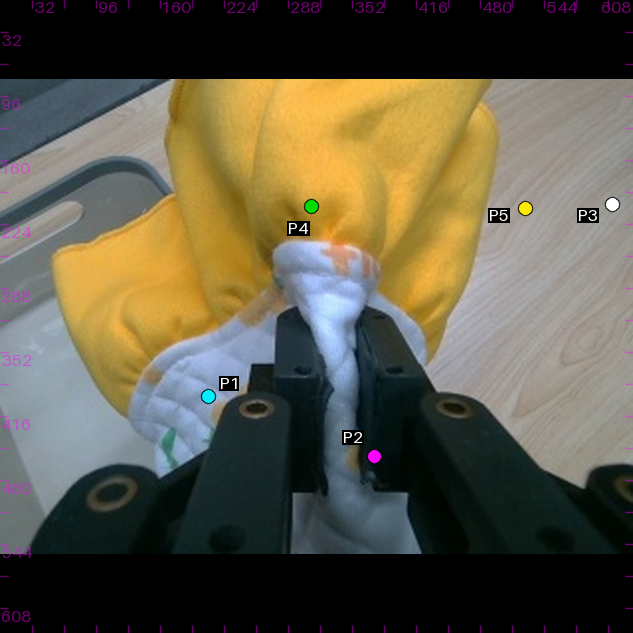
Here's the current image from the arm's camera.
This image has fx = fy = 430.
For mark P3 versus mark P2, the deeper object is mark P3.
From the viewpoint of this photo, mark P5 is 381 millimeters away.
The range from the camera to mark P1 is 109 millimeters.
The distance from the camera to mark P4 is 84 millimeters.
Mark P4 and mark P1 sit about 56 millimeters from each other.
